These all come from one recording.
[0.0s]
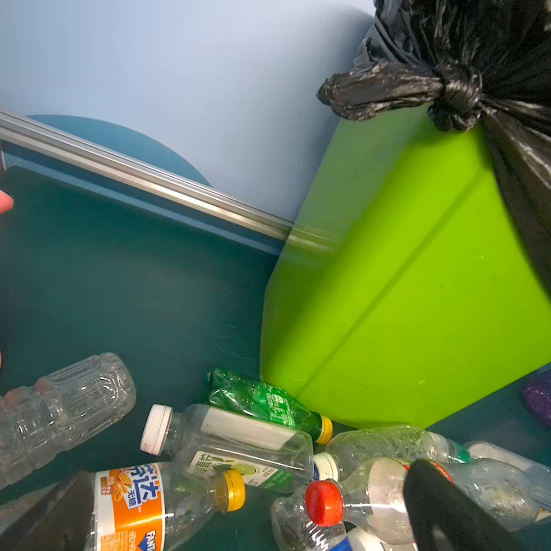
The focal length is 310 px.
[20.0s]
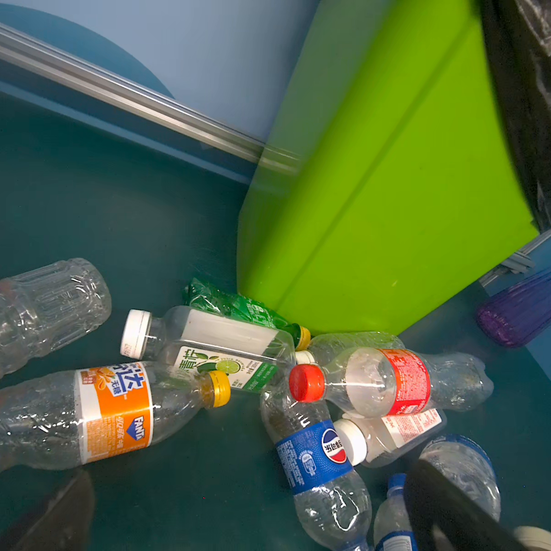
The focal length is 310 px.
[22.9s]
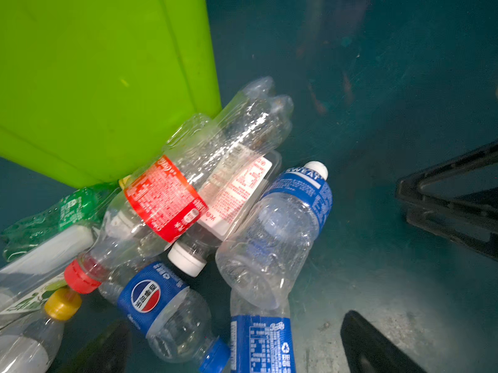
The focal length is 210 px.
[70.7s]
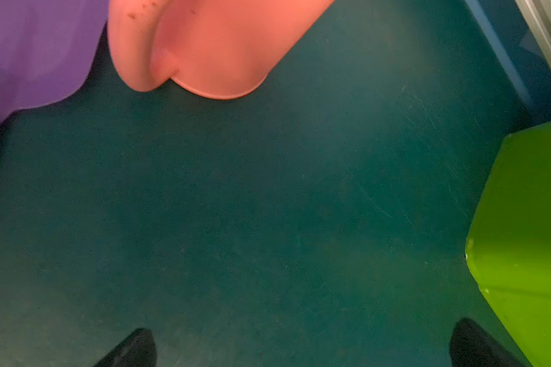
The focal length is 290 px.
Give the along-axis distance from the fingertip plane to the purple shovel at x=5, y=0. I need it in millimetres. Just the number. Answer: 105
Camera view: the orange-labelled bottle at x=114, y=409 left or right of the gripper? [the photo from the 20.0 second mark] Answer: left
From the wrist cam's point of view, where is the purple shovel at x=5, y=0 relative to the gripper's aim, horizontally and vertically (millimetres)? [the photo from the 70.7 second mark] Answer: left by 144, up by 92
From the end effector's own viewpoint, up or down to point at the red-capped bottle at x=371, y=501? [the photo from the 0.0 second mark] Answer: down
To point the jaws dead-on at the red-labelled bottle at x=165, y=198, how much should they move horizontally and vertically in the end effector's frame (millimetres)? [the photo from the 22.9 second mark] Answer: left by 49, up by 19
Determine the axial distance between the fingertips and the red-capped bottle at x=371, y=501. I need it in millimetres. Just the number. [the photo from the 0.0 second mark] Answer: 93
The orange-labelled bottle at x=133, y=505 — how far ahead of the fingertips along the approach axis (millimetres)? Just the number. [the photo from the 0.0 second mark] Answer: 73
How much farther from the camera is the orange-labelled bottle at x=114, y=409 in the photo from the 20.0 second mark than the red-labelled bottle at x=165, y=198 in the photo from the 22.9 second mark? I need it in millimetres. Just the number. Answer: 44
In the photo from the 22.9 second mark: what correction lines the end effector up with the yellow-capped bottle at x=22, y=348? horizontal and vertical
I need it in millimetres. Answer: left by 199, down by 118
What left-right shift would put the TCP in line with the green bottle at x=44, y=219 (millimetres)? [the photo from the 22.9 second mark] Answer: left by 217
